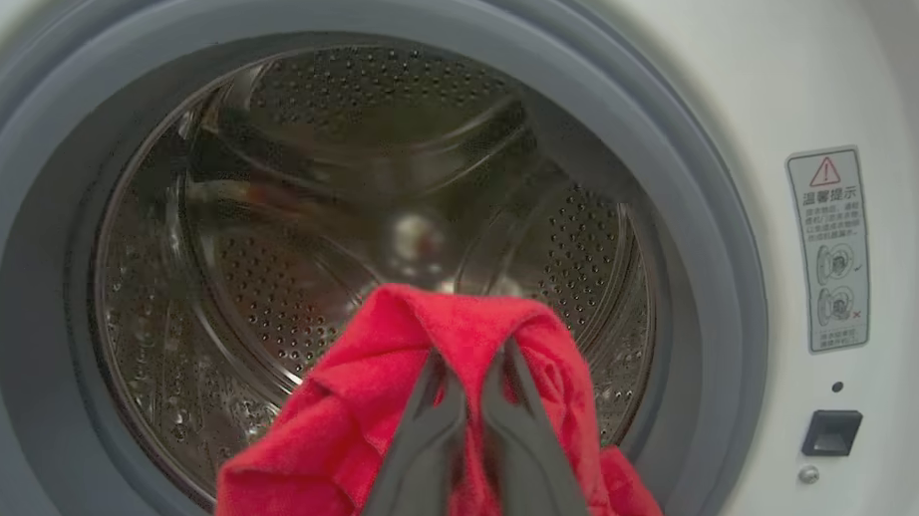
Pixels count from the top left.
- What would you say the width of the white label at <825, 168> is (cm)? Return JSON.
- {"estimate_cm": 2.3}
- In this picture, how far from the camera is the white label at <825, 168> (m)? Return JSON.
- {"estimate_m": 0.166}
